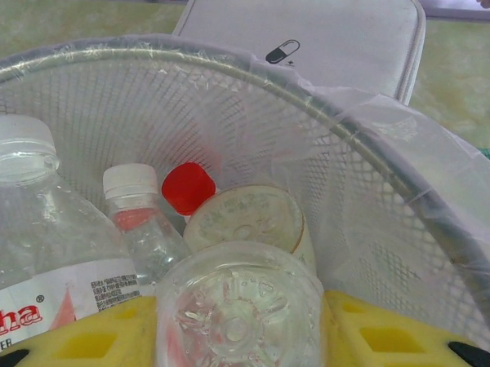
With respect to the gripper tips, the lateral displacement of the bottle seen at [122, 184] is 5.6 cm left.
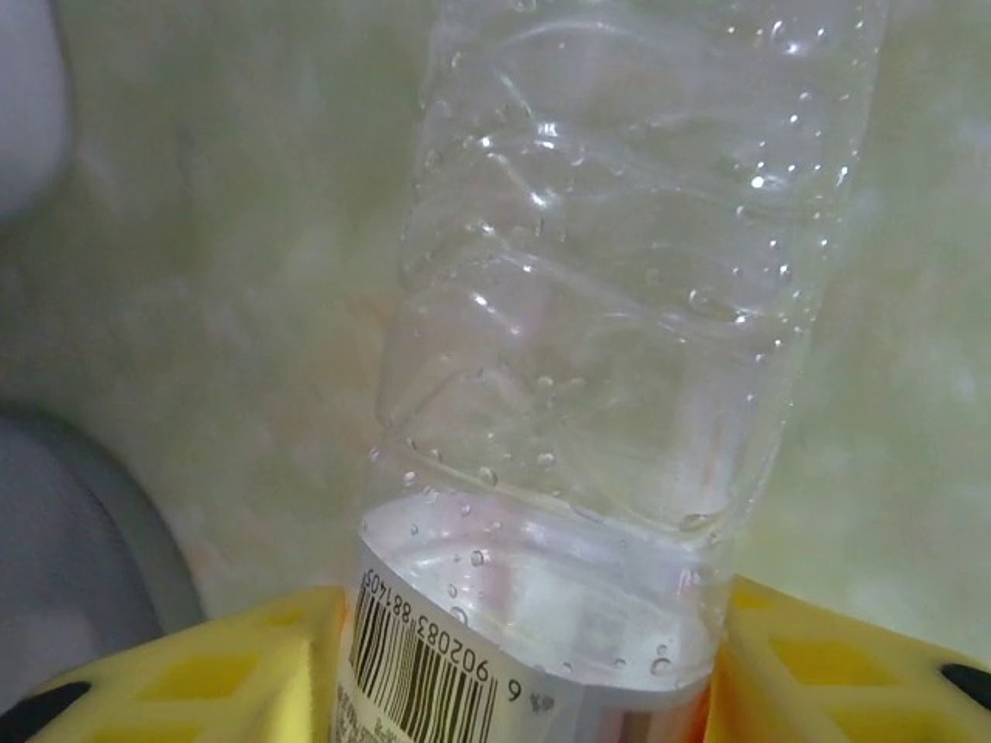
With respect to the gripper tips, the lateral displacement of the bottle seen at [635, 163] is 3.4 cm right.
